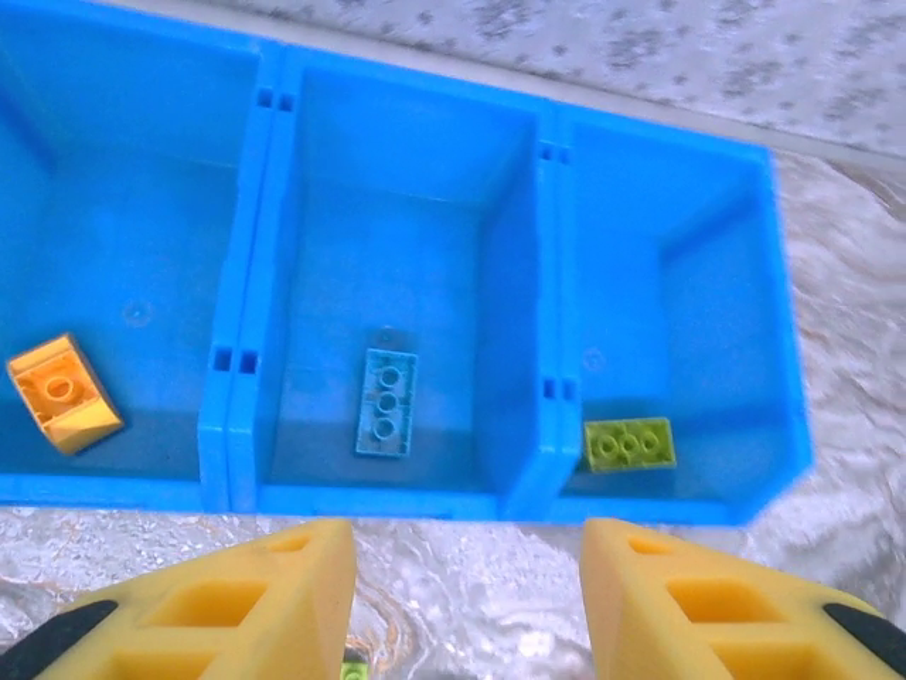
Question: With the orange brick near (64, 395) as reference, answer right or left: where is the lime brick near (630, 444) in the image?
Answer: right

Question: In camera-relative terms, what left/right, up/down and forward/back movement carries the blue plate near (385, 401) to the position of the lime brick near (630, 444)? Give it in centimeters.
Answer: right by 16.2 centimeters; down by 3.2 centimeters; forward by 3.1 centimeters

